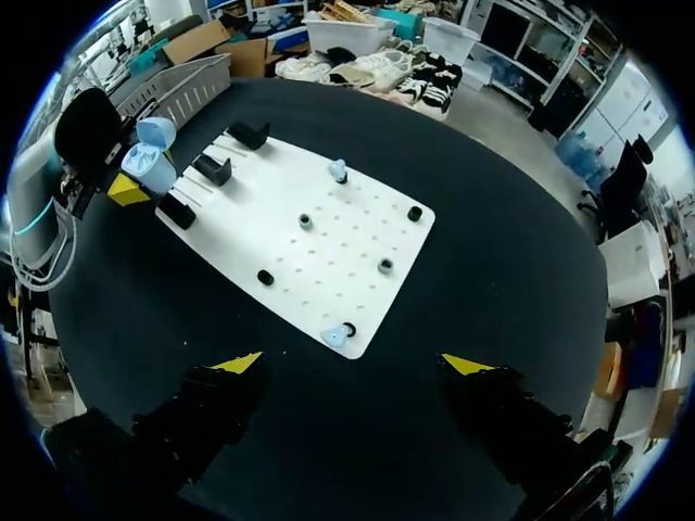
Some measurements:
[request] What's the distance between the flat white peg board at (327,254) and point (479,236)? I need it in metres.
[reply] I get 0.162m.
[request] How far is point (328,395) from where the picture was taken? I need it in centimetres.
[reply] I'd estimate 17.1cm.
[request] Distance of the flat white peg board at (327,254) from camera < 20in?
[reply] Yes
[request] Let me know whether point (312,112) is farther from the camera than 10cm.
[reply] Yes
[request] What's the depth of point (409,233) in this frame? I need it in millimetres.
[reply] Maybe 205mm.
